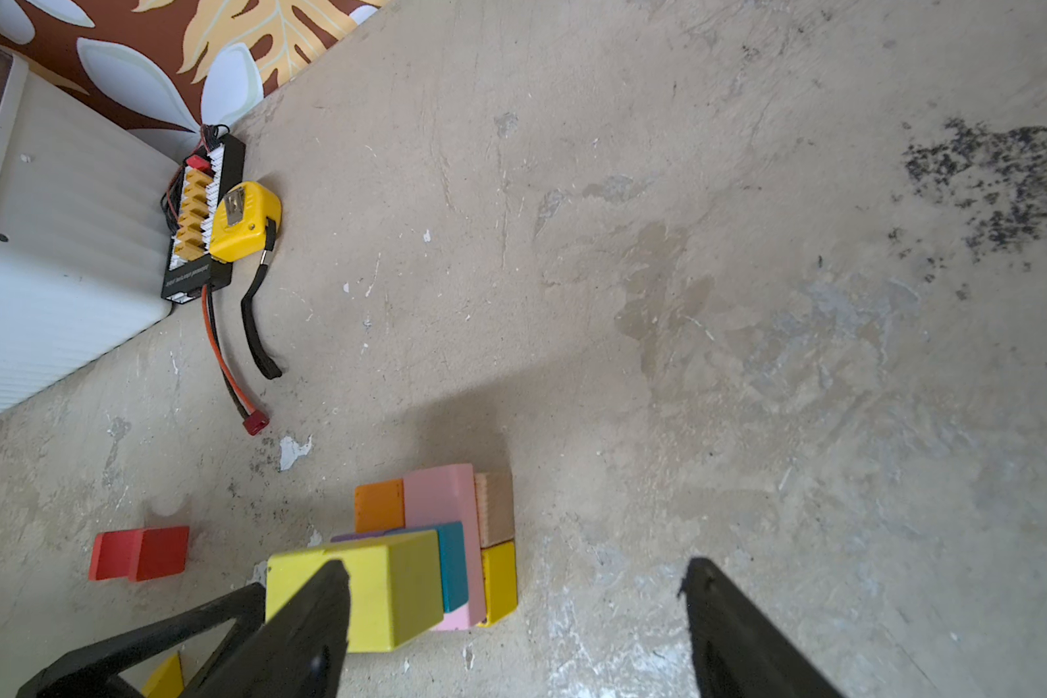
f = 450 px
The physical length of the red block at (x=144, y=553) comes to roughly 6.6 cm.
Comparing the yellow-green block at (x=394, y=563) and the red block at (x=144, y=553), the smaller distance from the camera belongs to the yellow-green block.
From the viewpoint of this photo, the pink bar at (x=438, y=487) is 19.5 cm away.
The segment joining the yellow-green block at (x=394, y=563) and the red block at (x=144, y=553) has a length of 26.7 cm.
